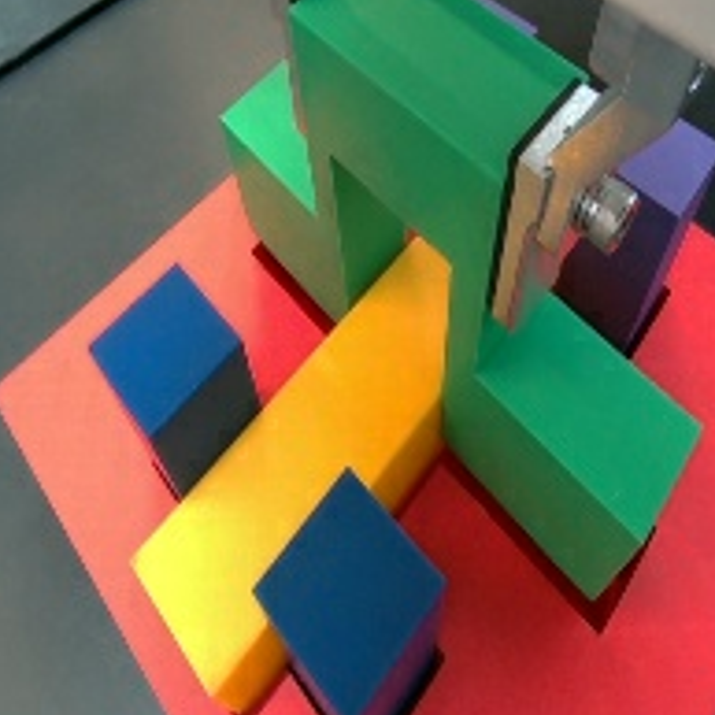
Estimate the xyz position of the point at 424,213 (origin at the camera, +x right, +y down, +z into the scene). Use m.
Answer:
(0.015, -0.025, 0.132)

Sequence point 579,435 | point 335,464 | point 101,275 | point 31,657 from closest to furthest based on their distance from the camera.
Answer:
1. point 579,435
2. point 335,464
3. point 31,657
4. point 101,275

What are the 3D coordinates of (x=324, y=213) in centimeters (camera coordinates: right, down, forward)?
(-1.0, -3.3, 17.4)

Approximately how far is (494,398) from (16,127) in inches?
13.48

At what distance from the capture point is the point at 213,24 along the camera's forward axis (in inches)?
15.41

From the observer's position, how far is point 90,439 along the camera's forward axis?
208mm

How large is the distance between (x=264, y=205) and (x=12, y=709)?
0.169m

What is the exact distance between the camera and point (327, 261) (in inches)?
7.52

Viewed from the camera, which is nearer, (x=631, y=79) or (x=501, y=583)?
(x=631, y=79)

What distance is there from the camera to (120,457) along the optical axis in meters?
0.204

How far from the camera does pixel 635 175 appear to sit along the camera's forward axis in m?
0.169

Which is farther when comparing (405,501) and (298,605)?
(405,501)

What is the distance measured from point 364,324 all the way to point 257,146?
0.190 feet

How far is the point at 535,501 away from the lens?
164 millimetres

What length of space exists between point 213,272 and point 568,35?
10.56 inches

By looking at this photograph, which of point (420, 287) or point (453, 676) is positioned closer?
point (453, 676)

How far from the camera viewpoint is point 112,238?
0.318m

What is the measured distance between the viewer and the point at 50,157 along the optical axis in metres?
0.347

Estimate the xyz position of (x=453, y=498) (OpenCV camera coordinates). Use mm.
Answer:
(32, 34, 191)

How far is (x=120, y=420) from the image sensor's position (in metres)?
0.210

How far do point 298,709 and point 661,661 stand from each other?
105 mm

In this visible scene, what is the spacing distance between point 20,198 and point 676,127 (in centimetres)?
33.4

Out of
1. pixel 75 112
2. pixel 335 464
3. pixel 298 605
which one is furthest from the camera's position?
pixel 75 112
